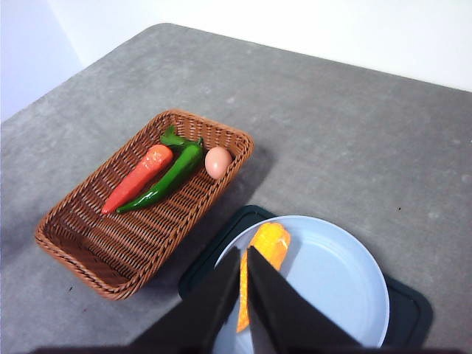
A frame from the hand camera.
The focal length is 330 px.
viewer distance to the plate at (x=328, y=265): 16.1 inches
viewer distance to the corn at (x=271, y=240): 15.6 inches
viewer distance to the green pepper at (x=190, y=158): 20.7 inches
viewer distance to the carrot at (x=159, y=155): 20.7 inches
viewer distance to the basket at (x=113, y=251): 18.6 inches
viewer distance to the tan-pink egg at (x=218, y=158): 19.7 inches
